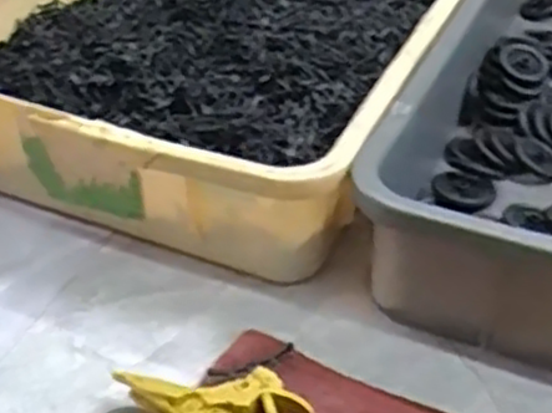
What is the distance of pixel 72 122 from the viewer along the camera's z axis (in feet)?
1.72

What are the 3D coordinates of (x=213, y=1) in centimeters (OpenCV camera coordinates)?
(-5.3, -17.6, 72.7)

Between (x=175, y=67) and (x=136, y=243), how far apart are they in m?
0.17

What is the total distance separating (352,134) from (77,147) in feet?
0.57

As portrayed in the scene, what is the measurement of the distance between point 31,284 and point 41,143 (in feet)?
0.30

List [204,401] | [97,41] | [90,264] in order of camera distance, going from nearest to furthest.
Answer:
[204,401]
[90,264]
[97,41]

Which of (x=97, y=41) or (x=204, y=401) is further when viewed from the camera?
(x=97, y=41)

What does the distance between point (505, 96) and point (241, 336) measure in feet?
1.06

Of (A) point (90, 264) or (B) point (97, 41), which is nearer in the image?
(A) point (90, 264)

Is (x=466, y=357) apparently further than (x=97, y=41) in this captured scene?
No

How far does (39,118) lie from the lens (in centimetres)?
53.6

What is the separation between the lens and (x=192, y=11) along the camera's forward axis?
2.375ft

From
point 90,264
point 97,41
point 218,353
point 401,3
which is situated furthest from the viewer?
point 401,3

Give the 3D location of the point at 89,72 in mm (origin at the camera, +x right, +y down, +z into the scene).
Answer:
(-144, -103, 649)

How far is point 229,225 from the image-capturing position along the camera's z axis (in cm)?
54.1

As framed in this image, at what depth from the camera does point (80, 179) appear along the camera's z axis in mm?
568

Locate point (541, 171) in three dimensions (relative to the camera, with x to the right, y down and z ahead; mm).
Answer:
(188, -26, 634)

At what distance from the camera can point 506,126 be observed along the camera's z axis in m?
0.66

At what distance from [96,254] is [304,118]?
177 mm

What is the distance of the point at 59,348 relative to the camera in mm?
507

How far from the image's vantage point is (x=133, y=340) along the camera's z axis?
51.5 centimetres

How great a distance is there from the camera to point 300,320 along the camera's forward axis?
0.53m

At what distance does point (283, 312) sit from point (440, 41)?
0.23 m
